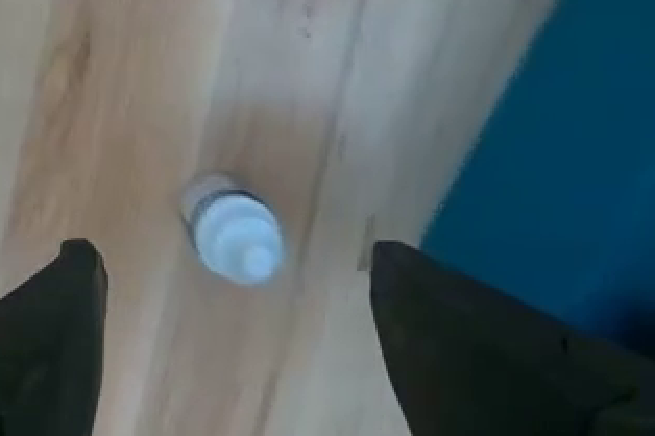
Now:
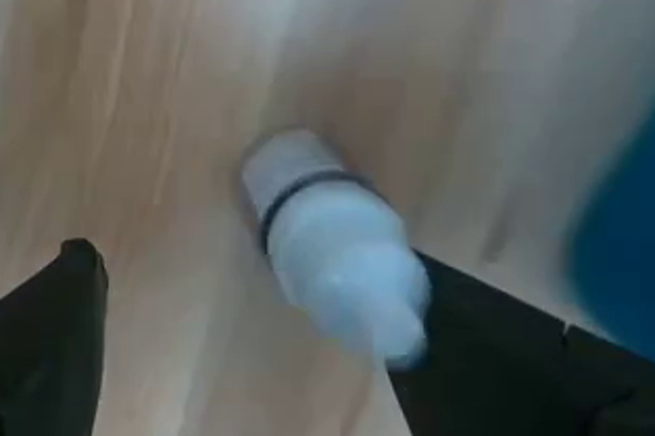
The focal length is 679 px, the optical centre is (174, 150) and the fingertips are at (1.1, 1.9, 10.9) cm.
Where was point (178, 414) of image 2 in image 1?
[141, 380]
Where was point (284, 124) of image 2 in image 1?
[210, 169]
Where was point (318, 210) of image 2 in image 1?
[236, 227]
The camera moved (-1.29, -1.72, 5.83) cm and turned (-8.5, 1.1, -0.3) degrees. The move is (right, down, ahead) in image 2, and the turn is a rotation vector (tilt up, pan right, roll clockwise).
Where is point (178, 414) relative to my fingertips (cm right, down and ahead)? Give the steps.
Match in image 1: (141, 380)
Lens distortion: small
Corrected for the turn = (141, 380) rotated by (8.5, -1.1, 0.3) degrees = (128, 272)
Shift in y = 272 - 414 = -142 px
Pixels from centre = 272 - 150 = 122 px
Depth = (focal length * move down - pixels from centre * move ahead) / shift = (679 * (-1.72) - 122 * 5.83) / (-142) = (-1167.88 - 711.26) / (-142) = -1879.14 / (-142) = 13.2 cm
Right of the camera = (x - centre x) * depth / focal length = (178 - 174) * 13.2 / 679 = 0.1 cm
Down from the camera = (y - centre y) * depth / focal length = (414 - 150) * 13.2 / 679 = 5.1 cm
Offset = (right, down, depth) - fingertips = (0.1, 5.1, 13.2) - (1.1, 1.9, 10.9) = (-1.0, 3.2, 2.3) cm
Would the fingertips close on that exact spot? no
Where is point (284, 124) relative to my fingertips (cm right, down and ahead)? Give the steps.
Match in image 1: (210, 169)
Lens distortion: small
Corrected for the turn = (210, 169) rotated by (8.5, -1.1, 0.3) degrees = (197, 68)
Shift in x = 197 - 284 = -87 px
Pixels from centre = 197 - 174 = 23 px
Depth = (focal length * move right - pixels from centre * move ahead) / shift = (679 * (-1.29) - 23 * 5.83) / (-87) = (-875.91 - 134.09) / (-87) = -1010 / (-87) = 11.6 cm
Right of the camera = (x - centre x) * depth / focal length = (284 - 174) * 11.6 / 679 = 1.9 cm
Down from the camera = (y - centre y) * depth / focal length = (124 - 150) * 11.6 / 679 = -0.4 cm
Offset = (right, down, depth) - fingertips = (1.9, -0.4, 11.6) - (1.1, 1.9, 10.9) = (0.8, -2.3, 0.7) cm
Would the fingertips close on that exact spot? no
